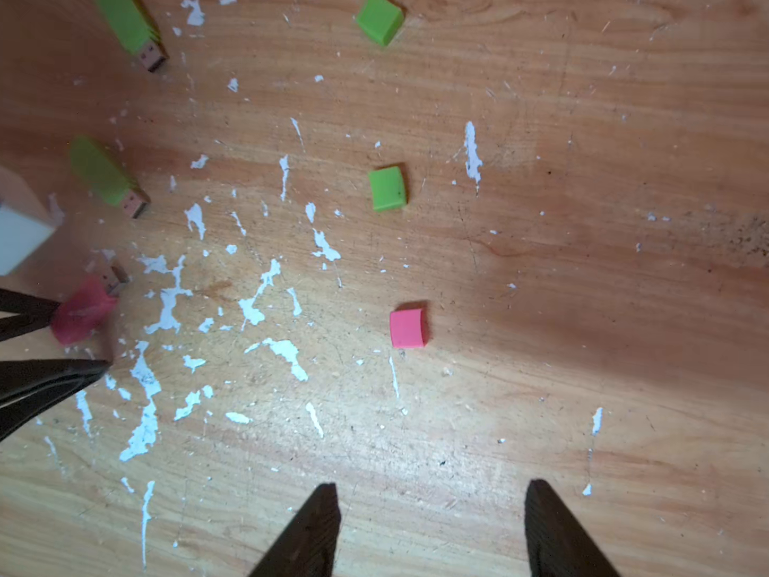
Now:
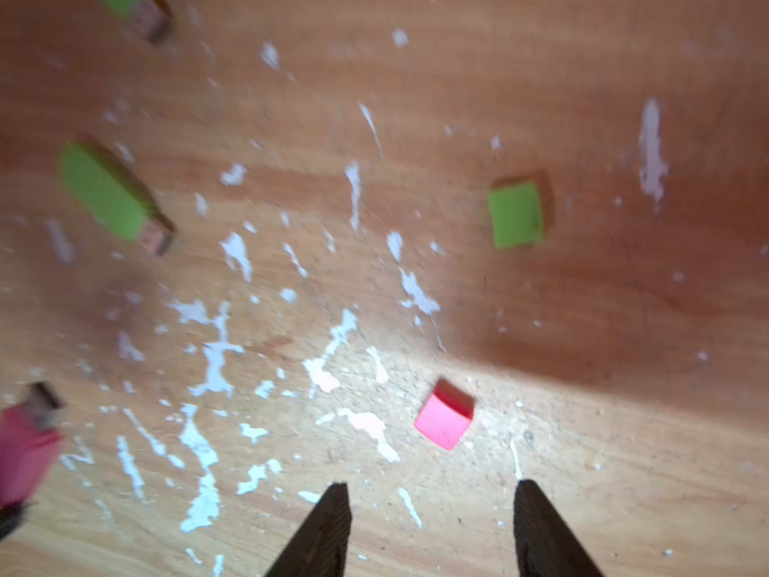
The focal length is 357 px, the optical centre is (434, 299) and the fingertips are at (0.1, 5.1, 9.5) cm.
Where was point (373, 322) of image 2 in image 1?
[292, 268]
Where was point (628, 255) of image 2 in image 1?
[461, 217]
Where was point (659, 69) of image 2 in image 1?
[473, 103]
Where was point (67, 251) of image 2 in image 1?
[60, 218]
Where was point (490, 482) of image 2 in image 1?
[374, 392]
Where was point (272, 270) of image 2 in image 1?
[221, 230]
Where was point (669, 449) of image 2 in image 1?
[496, 356]
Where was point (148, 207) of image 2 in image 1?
[132, 182]
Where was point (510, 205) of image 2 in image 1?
[381, 181]
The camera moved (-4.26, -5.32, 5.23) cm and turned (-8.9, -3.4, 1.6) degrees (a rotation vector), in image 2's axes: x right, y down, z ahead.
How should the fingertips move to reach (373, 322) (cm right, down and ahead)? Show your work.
Same point in image 1: (292, 268)
Lens distortion: small
Corrected for the turn = (292, 268) rotated by (8.9, 3.4, -1.6) degrees = (311, 216)
Parallax in y = 216 - 322 = -106 px
Pixels from centre = 216 - 299 = -83 px
Depth = (focal length · move down - pixels from centre · move ahead) / parallax = (357 · (-5.32) - (-83) · 5.23) / (-106) = (-1899.24 - (-434.09)) / (-106) = -1465.15 / (-106) = 13.8 cm
Right of the camera = (x - centre x) · depth / focal length = (373 - 434) · 13.8 / 357 = -2.4 cm
Down from the camera = (y - centre y) · depth / focal length = (322 - 299) · 13.8 / 357 = 0.9 cm
Offset = (right, down, depth) - fingertips = (-2.4, 0.9, 13.8) - (0.1, 5.1, 9.5) = (-2.5, -4.2, 4.3) cm
Between the fingers? no
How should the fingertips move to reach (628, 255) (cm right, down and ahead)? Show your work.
Same point in image 1: (461, 217)
Lens distortion: small
Corrected for the turn = (461, 217) rotated by (8.9, 3.4, -1.6) degrees = (481, 154)
Parallax in x = 481 - 628 = -147 px
Pixels from centre = 481 - 434 = 47 px
Depth = (focal length · move right - pixels from centre · move ahead) / parallax = (357 · (-4.26) - 47 · 5.23) / (-147) = (-1520.82 - 245.81) / (-147) = -1766.63 / (-147) = 12.0 cm
Right of the camera = (x - centre x) · depth / focal length = (628 - 434) · 12.0 / 357 = 6.5 cm
Down from the camera = (y - centre y) · depth / focal length = (255 - 299) · 12.0 / 357 = -1.5 cm
Offset = (right, down, depth) - fingertips = (6.5, -1.5, 12.0) - (0.1, 5.1, 9.5) = (6.4, -6.6, 2.5) cm
Between the fingers? no
